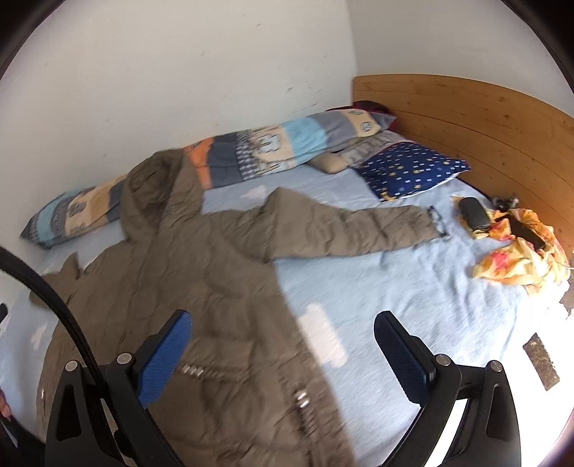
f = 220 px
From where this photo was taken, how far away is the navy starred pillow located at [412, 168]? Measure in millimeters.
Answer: 534
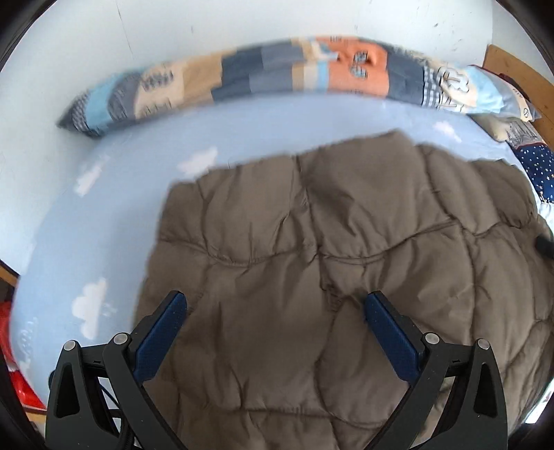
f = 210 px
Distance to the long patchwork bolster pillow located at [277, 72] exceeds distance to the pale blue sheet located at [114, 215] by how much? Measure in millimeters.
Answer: 128
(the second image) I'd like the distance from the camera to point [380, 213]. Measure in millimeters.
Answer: 109
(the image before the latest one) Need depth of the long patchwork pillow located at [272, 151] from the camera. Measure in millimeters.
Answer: 713
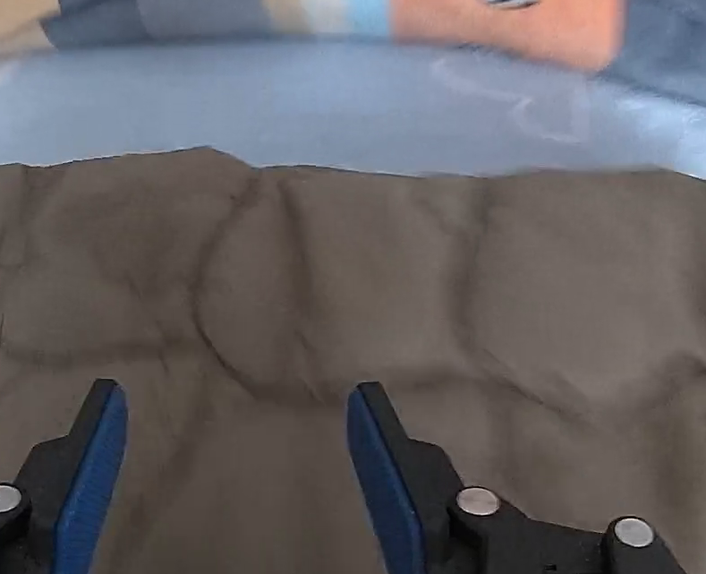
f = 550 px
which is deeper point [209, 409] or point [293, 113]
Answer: point [293, 113]
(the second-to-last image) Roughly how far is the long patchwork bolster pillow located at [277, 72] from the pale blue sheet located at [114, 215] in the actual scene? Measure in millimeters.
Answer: 486
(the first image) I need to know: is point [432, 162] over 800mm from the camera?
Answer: no
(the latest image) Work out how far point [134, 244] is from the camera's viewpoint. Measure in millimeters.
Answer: 179
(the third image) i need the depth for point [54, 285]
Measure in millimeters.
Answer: 179
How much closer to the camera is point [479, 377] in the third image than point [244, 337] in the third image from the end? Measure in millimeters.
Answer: 92
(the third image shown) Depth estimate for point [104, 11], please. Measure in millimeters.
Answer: 412
